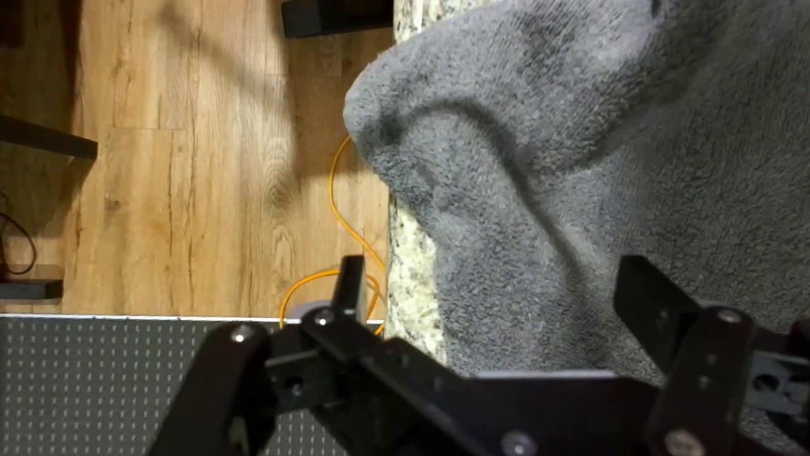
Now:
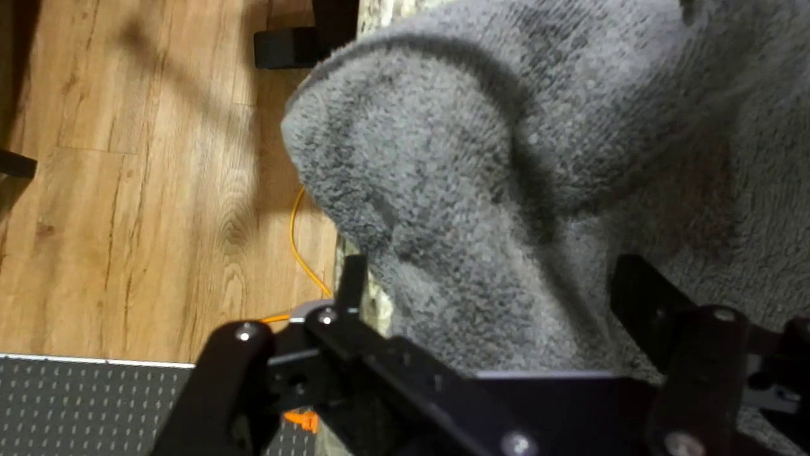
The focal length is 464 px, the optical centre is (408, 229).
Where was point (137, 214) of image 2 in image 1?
[191, 185]
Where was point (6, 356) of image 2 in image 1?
[94, 317]
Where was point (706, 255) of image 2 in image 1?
[674, 194]
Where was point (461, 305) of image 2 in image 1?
[485, 239]
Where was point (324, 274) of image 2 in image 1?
[364, 231]
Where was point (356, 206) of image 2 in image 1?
[404, 172]
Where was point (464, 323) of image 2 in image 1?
[488, 252]
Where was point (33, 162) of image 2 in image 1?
[94, 143]
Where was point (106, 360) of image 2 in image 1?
[178, 316]
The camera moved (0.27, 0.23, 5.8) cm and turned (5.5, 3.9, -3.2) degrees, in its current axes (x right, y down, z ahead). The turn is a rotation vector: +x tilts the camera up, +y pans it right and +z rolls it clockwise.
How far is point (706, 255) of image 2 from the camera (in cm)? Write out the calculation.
In image 1: (674, 194)
Lens distortion: small
With the camera's turn undone = (674, 194) rotated by (-5.5, -3.9, 3.2) degrees = (634, 253)
Parallax in x = 634 − 706 = -72 px
Pixels from centre = 634 − 408 = 226 px
Depth = (focal length × move right − pixels from centre × move ahead) / parallax = (464 × 0.27 − 226 × 5.8) / (-72) = (125.28 − 1310.8) / (-72) = -1185.52 / (-72) = 16.5 cm
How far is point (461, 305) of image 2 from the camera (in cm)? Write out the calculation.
In image 1: (485, 239)
Lens distortion: small
With the camera's turn undone = (485, 239) rotated by (-5.5, -3.9, 3.2) degrees = (451, 287)
Parallax in y = 287 − 305 = -18 px
Pixels from centre = 287 − 229 = 58 px
Depth = (focal length × move down − pixels from centre × move ahead) / parallax = (464 × 0.23 − 58 × 5.8) / (-18) = (106.72 − 336.4) / (-18) = -229.68 / (-18) = 12.8 cm
